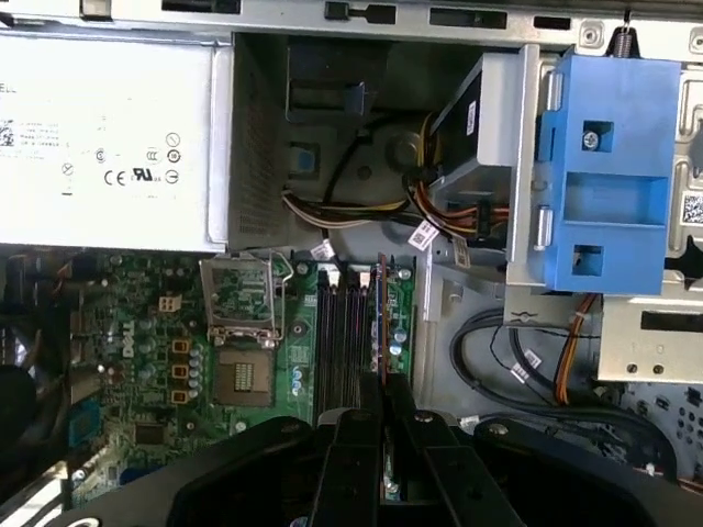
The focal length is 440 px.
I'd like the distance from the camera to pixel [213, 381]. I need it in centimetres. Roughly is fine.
Estimated at 31 centimetres.
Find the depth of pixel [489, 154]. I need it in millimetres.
It's 161 millimetres away.
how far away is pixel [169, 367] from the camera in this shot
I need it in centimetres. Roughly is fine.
About 31 centimetres from the camera.
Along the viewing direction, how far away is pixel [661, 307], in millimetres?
It's roughly 164 millimetres from the lens.
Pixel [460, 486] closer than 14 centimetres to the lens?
yep
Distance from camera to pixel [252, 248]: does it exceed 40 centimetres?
nope
